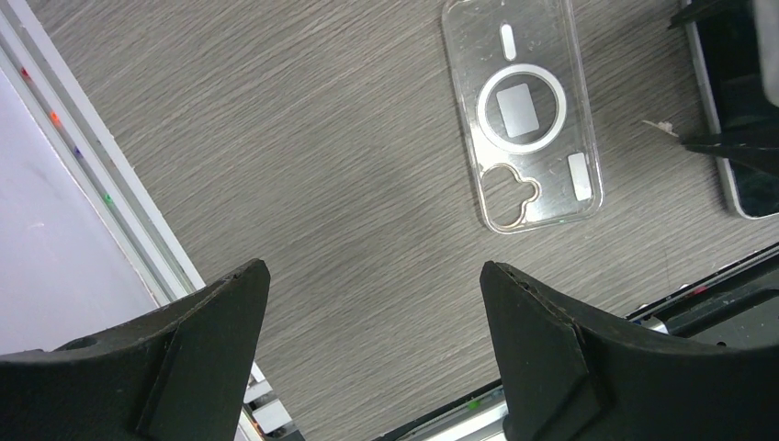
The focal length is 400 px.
Input: Does the end effector need a leftward or rightward shift to align with the case?
Output: right
Input: How far away is the phone from the hand's fingertips, in centimeters? Just the number.
Output: 25.0
Input: Along the approach direction, how far is the case past the fingertips, in centimeters? Just the number.
Output: 16.0
